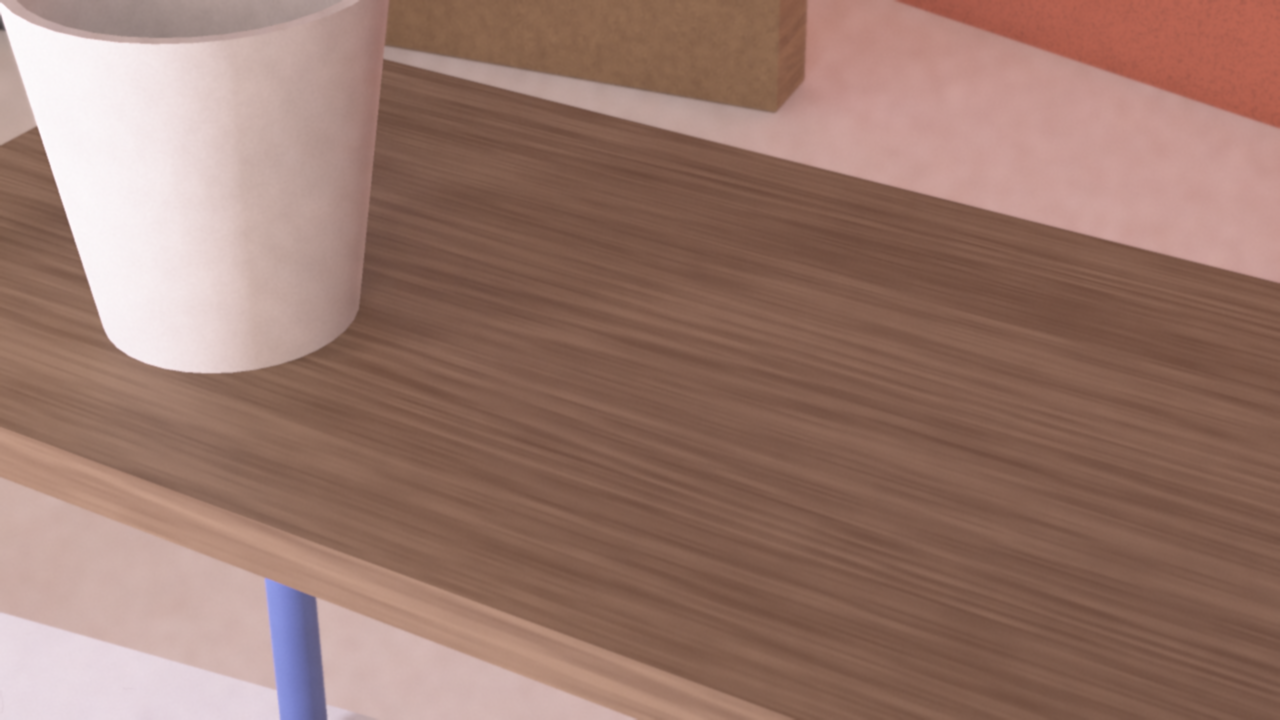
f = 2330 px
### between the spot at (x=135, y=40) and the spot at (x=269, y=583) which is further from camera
spot at (x=269, y=583)

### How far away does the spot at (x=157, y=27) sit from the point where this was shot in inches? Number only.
20.3

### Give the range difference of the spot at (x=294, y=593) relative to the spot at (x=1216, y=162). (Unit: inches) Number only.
-75.1

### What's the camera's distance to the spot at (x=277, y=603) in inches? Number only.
29.7

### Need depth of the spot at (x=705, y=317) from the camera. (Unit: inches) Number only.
20.2

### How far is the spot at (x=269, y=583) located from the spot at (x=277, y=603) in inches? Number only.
0.3

